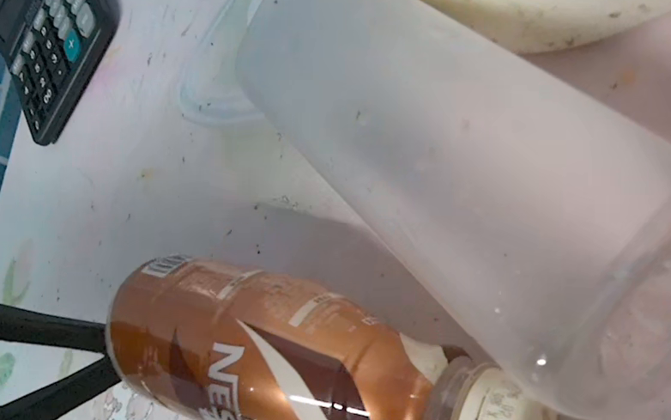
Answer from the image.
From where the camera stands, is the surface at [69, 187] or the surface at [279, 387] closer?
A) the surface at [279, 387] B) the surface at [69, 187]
A) the surface at [279, 387]

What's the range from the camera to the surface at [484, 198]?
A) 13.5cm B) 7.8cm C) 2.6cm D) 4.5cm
A) 13.5cm

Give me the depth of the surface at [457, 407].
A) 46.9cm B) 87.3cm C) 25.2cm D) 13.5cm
D) 13.5cm

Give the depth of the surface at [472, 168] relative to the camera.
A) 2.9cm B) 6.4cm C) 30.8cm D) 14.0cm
D) 14.0cm

